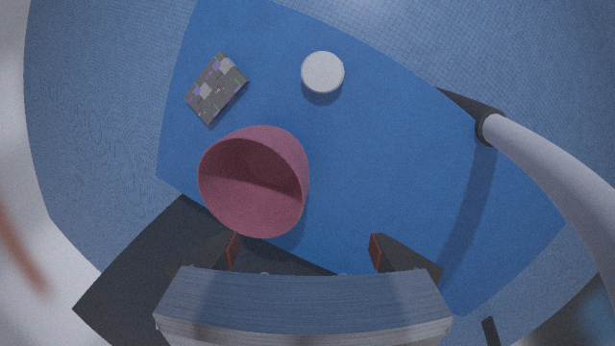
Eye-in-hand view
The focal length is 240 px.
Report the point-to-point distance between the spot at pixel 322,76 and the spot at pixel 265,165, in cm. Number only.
25.6

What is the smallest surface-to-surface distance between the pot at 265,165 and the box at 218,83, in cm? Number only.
7.8

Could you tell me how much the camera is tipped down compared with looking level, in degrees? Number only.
62

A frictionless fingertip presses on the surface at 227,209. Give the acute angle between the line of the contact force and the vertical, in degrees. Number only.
88

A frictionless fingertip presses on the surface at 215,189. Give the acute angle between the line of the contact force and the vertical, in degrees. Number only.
87

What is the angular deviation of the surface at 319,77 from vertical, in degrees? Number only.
90

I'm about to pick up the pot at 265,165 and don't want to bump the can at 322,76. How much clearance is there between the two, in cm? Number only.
9.6

